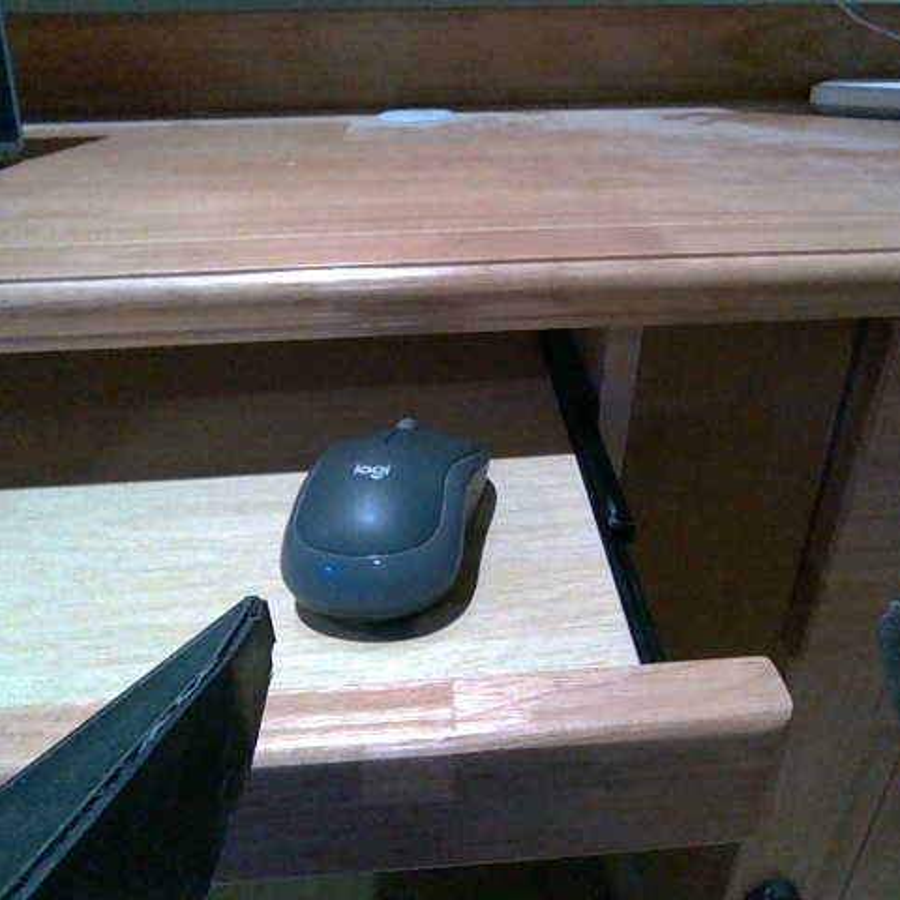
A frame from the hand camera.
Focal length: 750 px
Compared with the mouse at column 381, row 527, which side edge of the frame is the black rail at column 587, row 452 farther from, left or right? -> left
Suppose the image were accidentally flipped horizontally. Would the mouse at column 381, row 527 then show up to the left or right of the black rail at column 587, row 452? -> right
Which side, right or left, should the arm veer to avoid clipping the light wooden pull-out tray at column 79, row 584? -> right
